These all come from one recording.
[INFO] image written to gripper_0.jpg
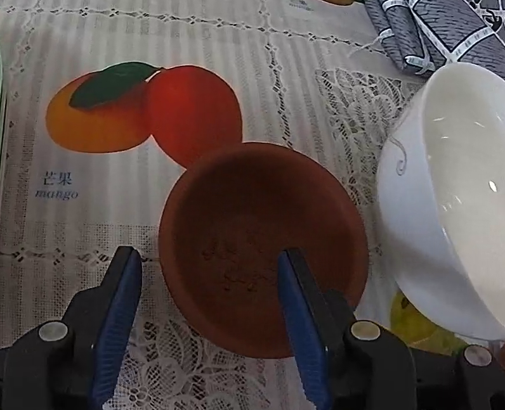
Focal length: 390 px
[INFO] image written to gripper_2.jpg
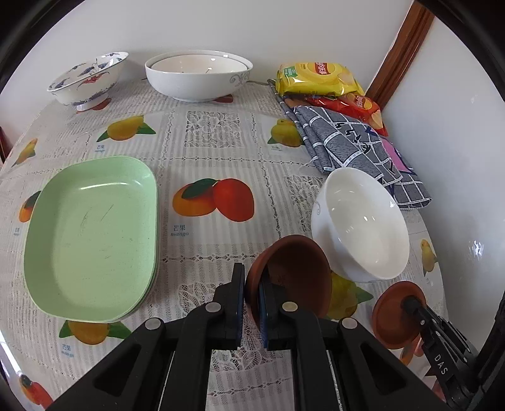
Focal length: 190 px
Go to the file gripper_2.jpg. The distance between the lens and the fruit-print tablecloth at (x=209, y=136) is 24 cm.
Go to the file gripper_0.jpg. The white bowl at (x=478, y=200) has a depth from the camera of 18 cm.
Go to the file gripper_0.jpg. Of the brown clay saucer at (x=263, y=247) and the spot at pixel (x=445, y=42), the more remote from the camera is the spot at pixel (x=445, y=42).
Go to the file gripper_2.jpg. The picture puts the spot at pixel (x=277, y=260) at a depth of 13 cm.
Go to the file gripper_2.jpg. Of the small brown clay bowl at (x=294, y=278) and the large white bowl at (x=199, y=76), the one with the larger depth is the large white bowl.
